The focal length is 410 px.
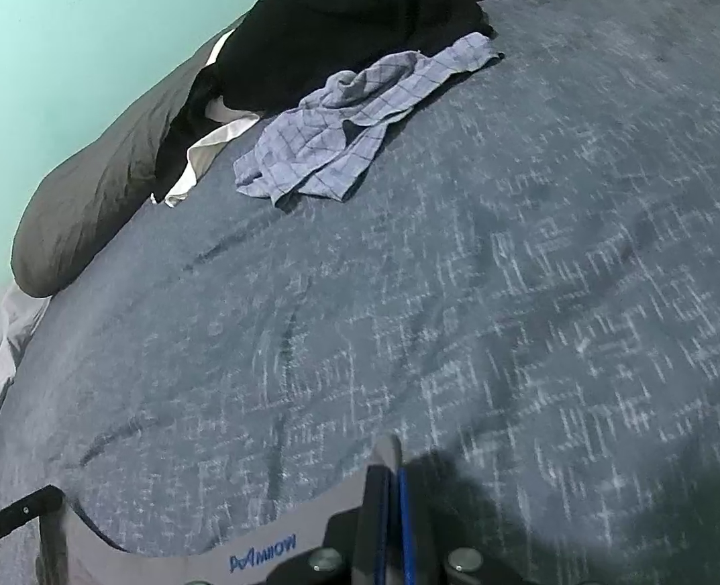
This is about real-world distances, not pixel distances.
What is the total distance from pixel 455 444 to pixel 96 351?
1.552ft

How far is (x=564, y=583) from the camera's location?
0.090 meters

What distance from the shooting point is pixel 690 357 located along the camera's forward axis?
0.355ft

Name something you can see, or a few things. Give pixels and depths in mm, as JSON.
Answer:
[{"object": "blue logo", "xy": [262, 560], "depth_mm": 138}]

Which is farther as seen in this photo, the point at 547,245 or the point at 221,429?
the point at 221,429

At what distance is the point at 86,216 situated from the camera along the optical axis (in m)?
0.779

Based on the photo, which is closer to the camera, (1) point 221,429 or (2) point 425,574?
(2) point 425,574

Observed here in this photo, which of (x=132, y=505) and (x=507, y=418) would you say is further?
(x=132, y=505)

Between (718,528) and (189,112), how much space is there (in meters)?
0.796

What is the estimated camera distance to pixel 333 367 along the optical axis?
0.197 m

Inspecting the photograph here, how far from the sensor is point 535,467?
118mm

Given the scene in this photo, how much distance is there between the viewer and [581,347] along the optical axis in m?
0.136

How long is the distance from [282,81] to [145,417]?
20.80 inches

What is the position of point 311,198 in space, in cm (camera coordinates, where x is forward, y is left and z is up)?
(34.0, 4.0, 7.9)

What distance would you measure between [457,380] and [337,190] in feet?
0.685

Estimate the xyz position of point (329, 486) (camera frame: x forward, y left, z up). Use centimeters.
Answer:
(15.4, 1.3, -7.7)

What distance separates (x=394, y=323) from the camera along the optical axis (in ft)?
0.635

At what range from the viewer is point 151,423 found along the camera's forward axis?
0.264 m
